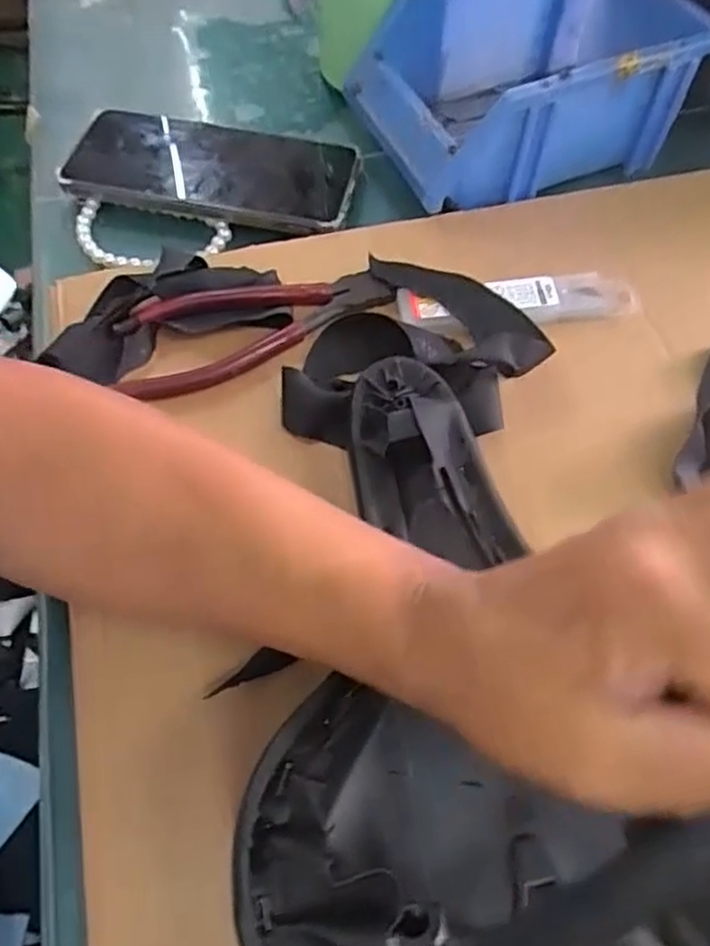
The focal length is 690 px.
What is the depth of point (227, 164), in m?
0.394
